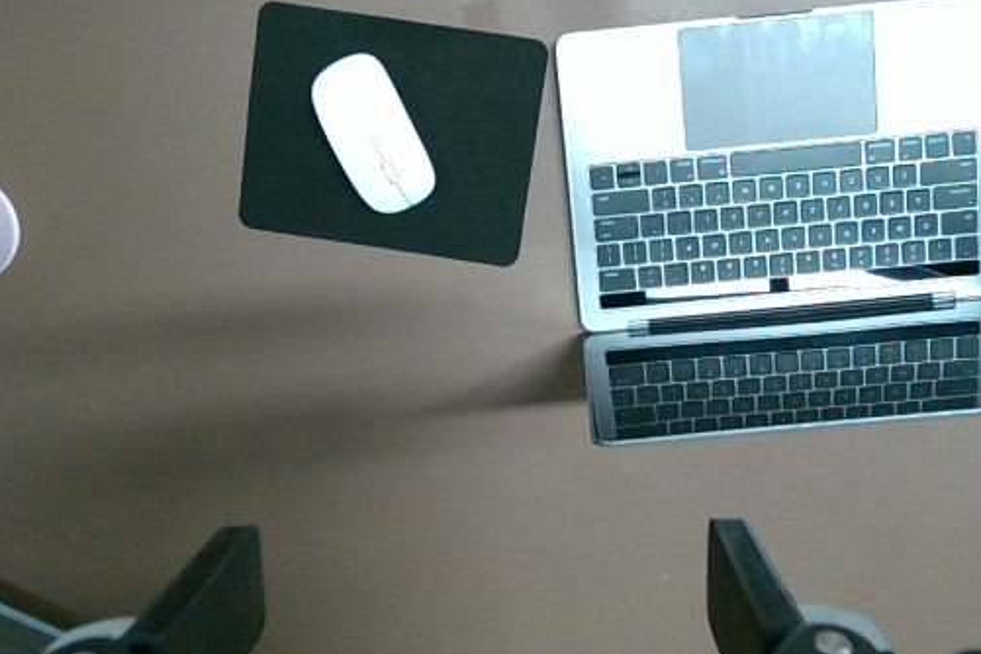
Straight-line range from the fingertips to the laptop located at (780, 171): 0.43 m.
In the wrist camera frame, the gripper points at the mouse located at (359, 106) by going up.
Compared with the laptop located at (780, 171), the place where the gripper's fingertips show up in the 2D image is lower.
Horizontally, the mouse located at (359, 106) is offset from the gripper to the left.
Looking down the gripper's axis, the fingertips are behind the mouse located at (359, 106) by 0.37 m.
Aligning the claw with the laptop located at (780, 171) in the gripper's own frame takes 0.18 m right and 0.09 m up.
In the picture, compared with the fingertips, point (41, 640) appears lower.
